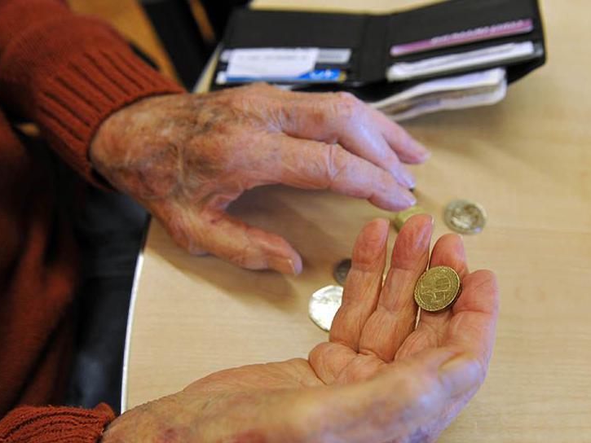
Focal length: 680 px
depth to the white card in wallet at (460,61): 383 mm.
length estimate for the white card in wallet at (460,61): 84 mm.
